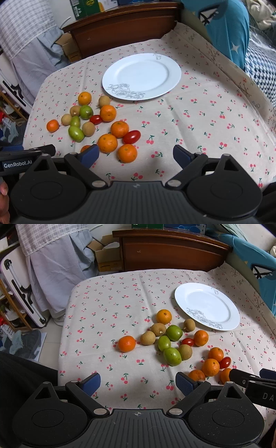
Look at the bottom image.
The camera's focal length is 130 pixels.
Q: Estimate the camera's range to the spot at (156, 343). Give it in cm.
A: 25 centimeters
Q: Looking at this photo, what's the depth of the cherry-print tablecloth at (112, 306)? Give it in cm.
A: 32 centimeters
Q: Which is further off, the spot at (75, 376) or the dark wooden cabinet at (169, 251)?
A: the dark wooden cabinet at (169, 251)
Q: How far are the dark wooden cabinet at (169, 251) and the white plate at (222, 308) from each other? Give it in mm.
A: 302 millimeters
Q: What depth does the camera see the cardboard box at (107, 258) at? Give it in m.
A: 0.53 meters
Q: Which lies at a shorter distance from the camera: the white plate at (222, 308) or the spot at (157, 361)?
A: the spot at (157, 361)
